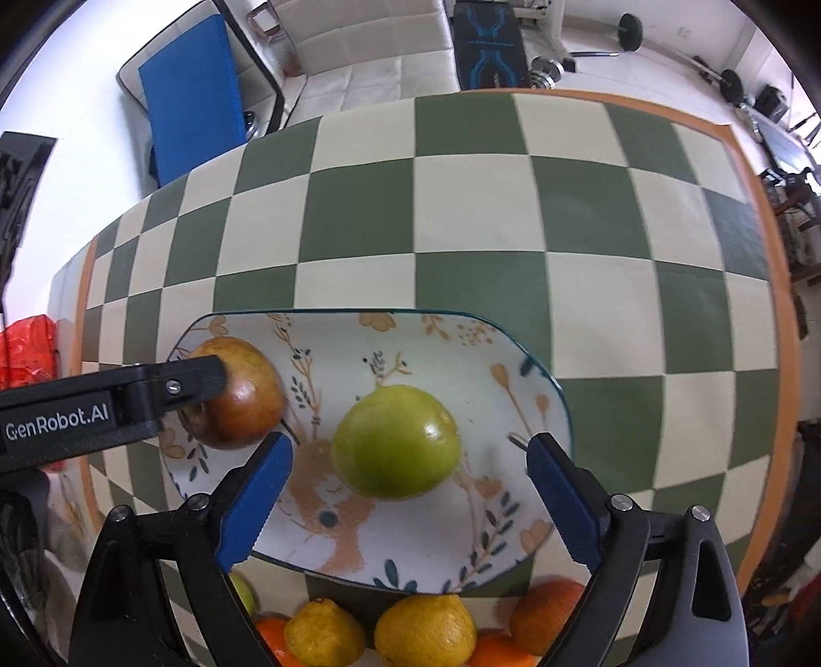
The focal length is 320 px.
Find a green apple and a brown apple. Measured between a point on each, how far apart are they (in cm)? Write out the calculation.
Green apple: pixel (395, 444), depth: about 12.2 cm
Brown apple: pixel (240, 405), depth: about 13.8 cm
Difference across the image: about 7.7 cm
Depth difference = 13.8 - 12.2 = 1.6 cm
Distance = sqrt(difference across the image^2 + depth difference^2) = sqrt(7.7^2 + 1.6^2) = 7.9 cm
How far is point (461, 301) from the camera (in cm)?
17.5
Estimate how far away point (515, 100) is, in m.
0.178
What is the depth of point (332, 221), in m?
0.195
